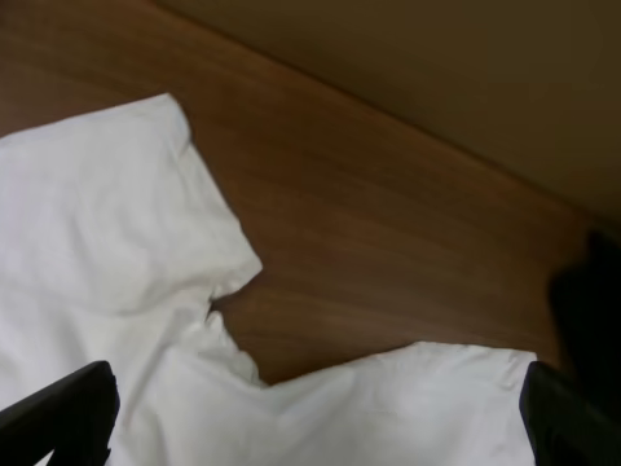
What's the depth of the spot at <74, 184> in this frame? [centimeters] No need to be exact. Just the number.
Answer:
32
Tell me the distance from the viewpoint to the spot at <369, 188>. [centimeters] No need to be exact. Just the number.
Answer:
45
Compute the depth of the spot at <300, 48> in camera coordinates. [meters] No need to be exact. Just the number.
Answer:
0.41
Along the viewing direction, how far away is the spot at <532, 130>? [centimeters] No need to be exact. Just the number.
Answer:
47
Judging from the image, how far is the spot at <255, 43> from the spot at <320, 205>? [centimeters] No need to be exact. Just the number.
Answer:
17
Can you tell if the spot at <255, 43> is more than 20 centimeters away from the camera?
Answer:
Yes.
